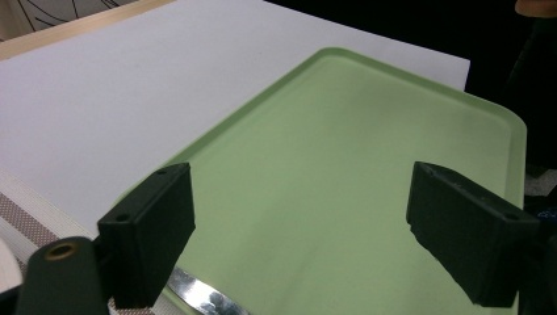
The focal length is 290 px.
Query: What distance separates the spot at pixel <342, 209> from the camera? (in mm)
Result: approximately 239 millimeters
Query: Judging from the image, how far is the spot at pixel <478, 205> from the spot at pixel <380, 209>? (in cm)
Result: approximately 18.8 centimeters
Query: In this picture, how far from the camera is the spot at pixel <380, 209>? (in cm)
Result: approximately 24.0 centimeters
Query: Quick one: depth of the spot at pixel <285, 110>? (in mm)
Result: approximately 324 millimeters
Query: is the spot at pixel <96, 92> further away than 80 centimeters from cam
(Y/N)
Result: N
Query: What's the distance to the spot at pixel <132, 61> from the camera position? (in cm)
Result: approximately 38.7 centimeters
